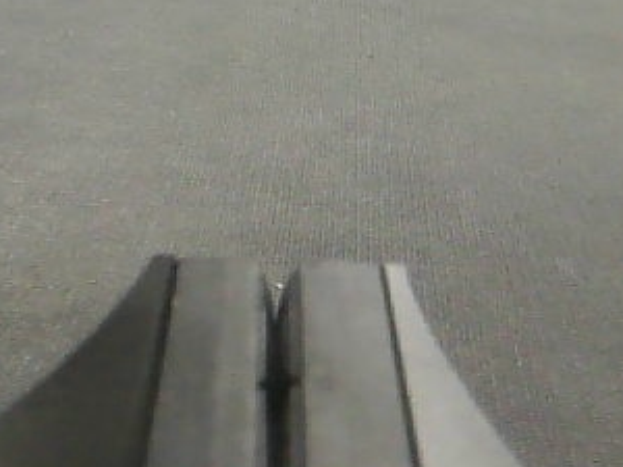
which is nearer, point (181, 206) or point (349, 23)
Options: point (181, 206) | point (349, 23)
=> point (181, 206)
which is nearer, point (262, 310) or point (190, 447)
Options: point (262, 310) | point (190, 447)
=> point (190, 447)
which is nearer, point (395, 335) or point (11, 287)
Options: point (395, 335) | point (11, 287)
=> point (395, 335)
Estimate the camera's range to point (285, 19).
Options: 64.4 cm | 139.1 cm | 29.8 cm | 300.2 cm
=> 64.4 cm
